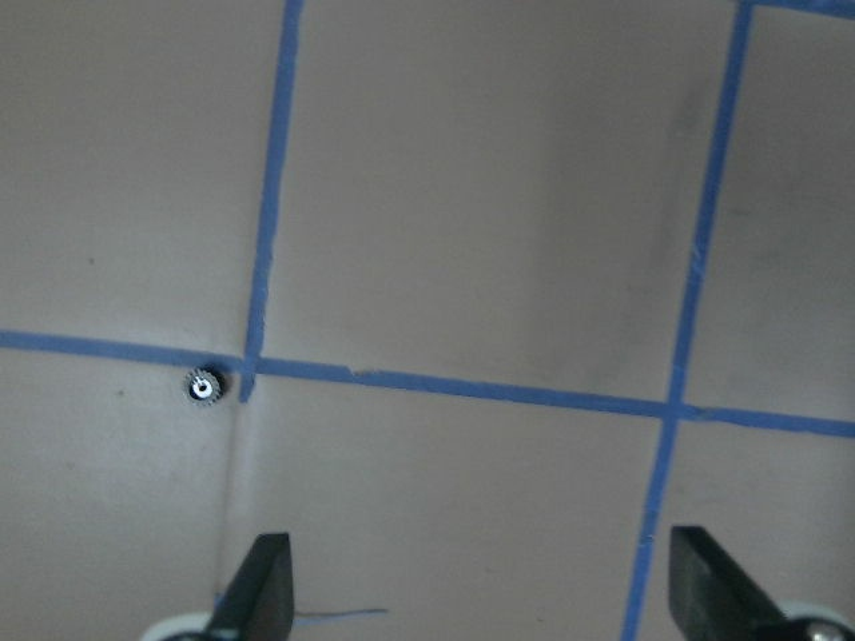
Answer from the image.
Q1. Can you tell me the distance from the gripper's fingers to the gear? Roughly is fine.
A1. 23 centimetres

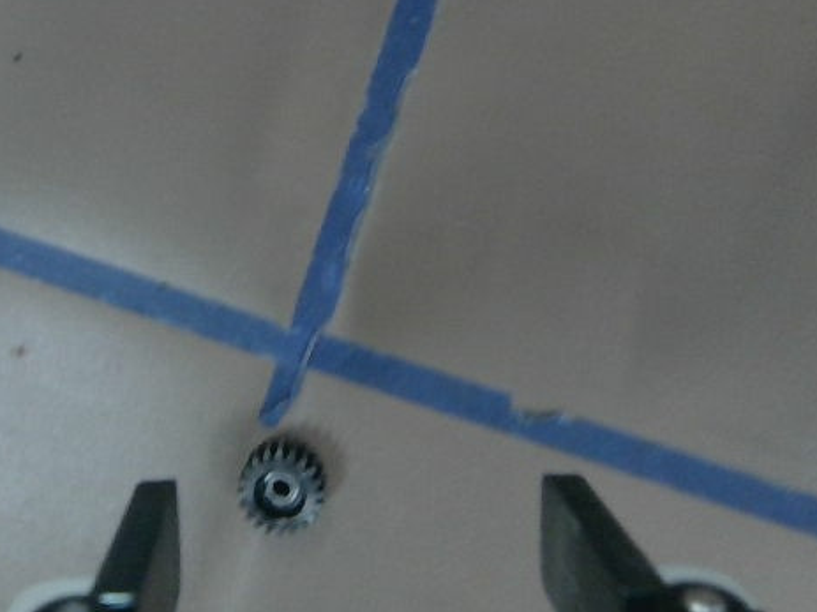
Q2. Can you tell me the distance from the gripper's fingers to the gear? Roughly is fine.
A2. 6 centimetres

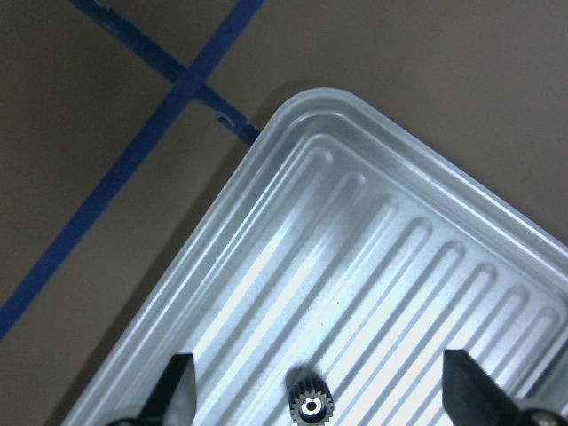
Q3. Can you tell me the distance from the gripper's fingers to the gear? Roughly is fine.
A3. 5 centimetres

